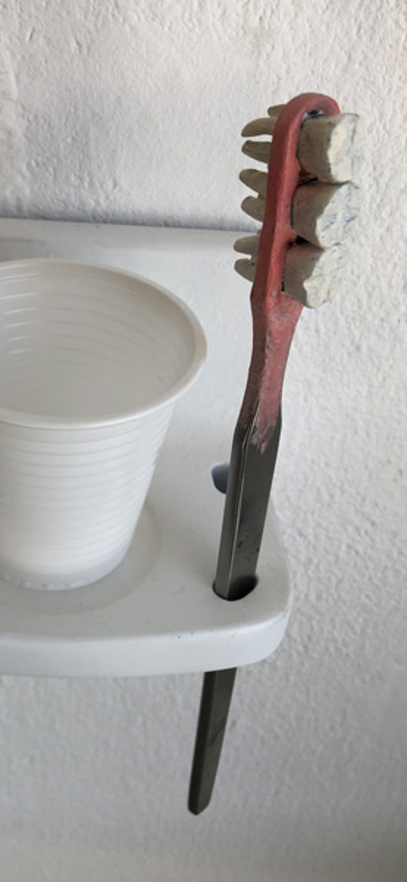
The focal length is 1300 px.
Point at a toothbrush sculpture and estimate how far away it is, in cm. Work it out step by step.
Pixel: (276, 305)
Endpoints: (194, 810), (318, 99)
Apparent size = sqrt((318 - 194)**2 + (810 - 99)**2) = 722 px
Physical size ~ 18.0 cm
Distance from the camera = focal length * physical size / apparent size = 1300 * 18.0 / 722 = 32.4 cm
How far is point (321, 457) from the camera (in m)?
0.477
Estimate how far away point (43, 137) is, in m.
0.404
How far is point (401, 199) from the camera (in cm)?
42.1
